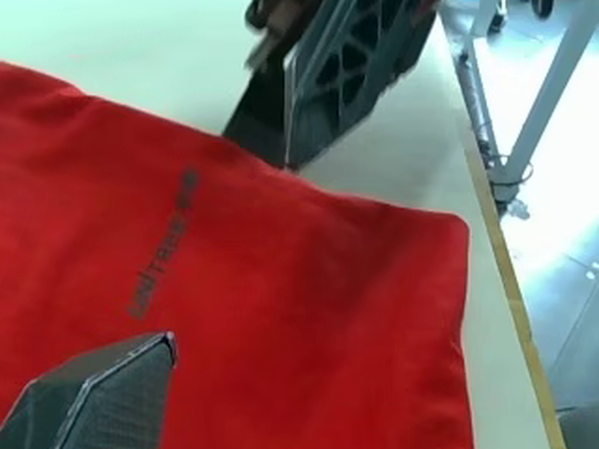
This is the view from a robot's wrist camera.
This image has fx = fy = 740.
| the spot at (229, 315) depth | 23.2 cm |
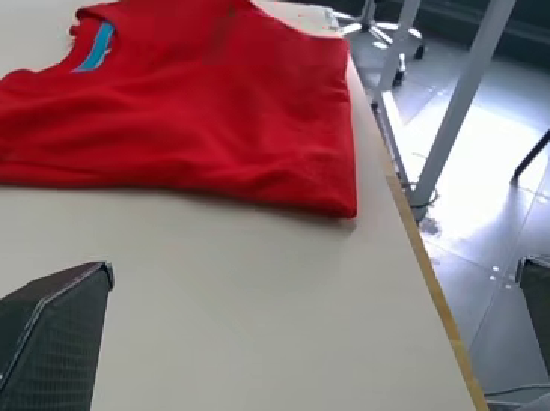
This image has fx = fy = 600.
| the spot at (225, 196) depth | 31.8 cm |
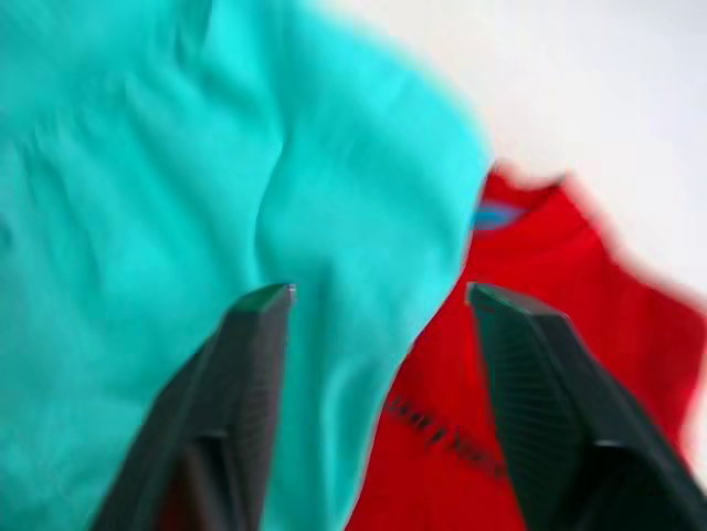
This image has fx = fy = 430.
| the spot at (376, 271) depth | 14.2 cm |
